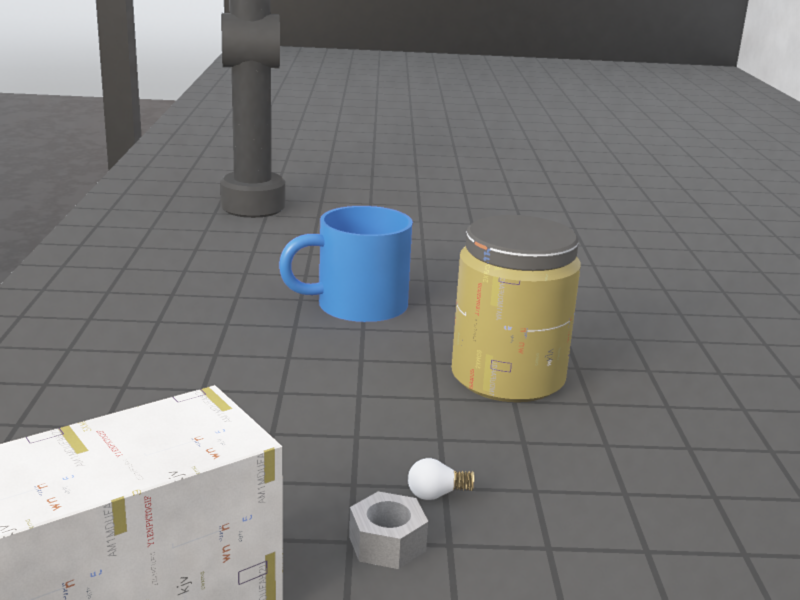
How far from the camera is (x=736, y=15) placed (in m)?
2.063

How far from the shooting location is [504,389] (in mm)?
691

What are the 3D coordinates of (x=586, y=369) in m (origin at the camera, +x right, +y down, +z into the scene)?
(0.144, 0.054, 0.754)

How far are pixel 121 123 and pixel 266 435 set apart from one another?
2535mm

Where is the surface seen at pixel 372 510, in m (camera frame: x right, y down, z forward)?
(-0.015, 0.118, 0.546)

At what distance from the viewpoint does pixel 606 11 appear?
2057 mm

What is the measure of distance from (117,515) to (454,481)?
0.226m

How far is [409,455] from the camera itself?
630mm

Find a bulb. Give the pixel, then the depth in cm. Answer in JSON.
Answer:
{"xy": [437, 479], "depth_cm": 57.4}

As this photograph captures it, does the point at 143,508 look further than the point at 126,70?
No

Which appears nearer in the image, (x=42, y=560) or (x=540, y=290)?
(x=42, y=560)

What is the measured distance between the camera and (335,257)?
80.2cm

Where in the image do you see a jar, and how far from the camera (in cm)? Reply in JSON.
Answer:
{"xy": [515, 307], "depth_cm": 66.5}

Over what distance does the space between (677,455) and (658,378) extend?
110 millimetres

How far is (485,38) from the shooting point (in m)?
2.077

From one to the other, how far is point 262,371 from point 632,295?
0.363m

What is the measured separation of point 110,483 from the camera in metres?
0.419

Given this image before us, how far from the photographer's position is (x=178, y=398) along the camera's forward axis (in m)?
0.489

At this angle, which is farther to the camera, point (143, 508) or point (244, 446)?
point (244, 446)
